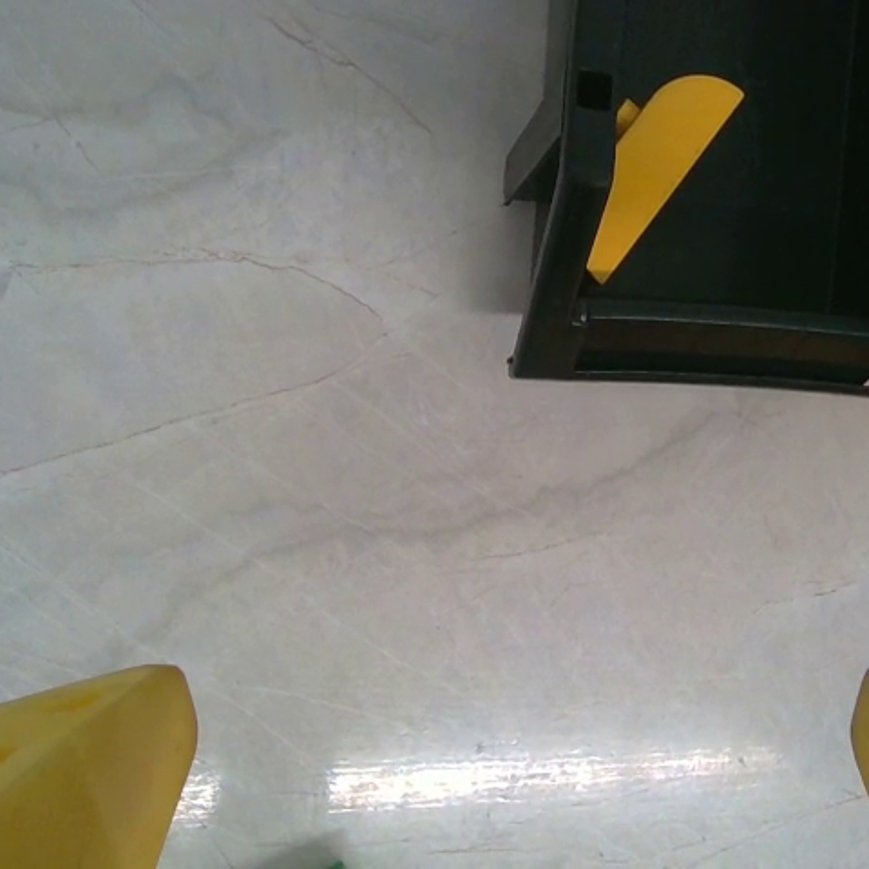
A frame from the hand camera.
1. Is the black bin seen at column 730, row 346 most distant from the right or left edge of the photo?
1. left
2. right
1
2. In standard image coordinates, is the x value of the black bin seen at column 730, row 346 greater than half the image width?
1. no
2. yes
2
